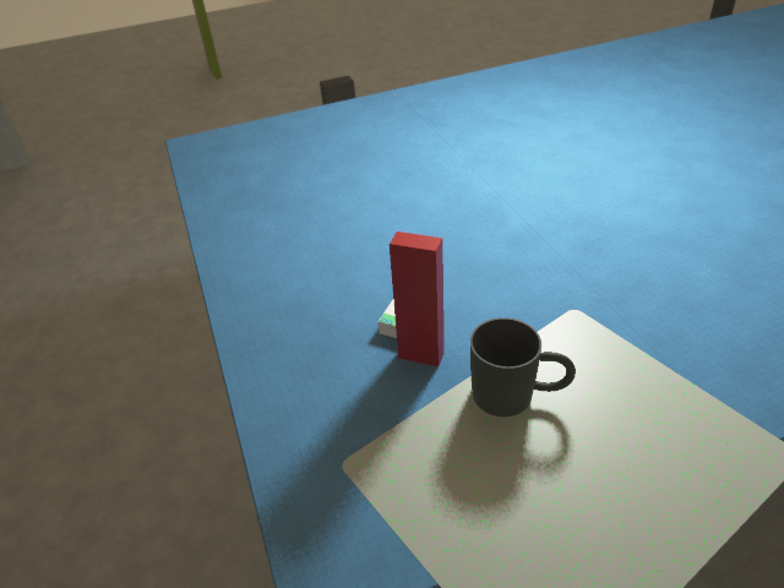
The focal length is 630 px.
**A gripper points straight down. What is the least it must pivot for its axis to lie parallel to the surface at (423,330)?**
0°

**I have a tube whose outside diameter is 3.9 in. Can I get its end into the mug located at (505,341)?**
no

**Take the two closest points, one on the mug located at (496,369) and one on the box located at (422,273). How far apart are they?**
1.8 in

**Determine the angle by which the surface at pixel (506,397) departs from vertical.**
3°

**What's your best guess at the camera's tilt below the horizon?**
41°

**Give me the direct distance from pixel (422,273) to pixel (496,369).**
4.9 in

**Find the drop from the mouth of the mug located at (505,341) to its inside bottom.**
3.0 in

